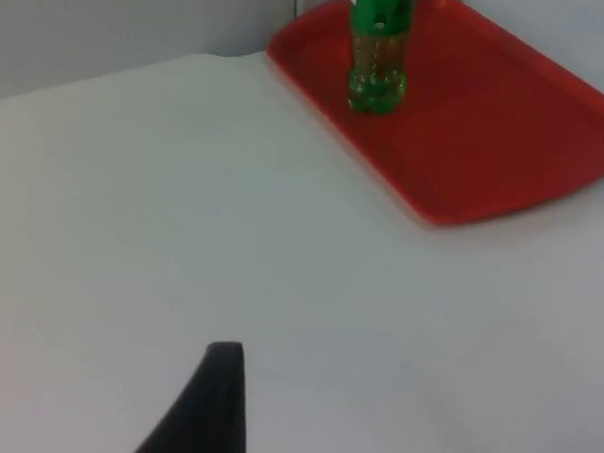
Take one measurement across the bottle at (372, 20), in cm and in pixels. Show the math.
Real size ≈ 5.7 cm
Edges: (350, 19), (411, 22)
Apparent size = √((411 - 350)² + (22 - 19)²) = 61 px
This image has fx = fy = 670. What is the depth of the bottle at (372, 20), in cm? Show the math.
Depth = focal length × real size / apparent size = 670 × 5.7 / 61 = 62.6 cm
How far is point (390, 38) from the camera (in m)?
0.638
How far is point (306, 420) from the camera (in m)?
0.460
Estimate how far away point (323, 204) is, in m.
0.610
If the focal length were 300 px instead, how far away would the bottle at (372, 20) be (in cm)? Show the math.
Depth = focal length × real size / apparent size = 300 × 5.7 / 61 = 28.0 cm
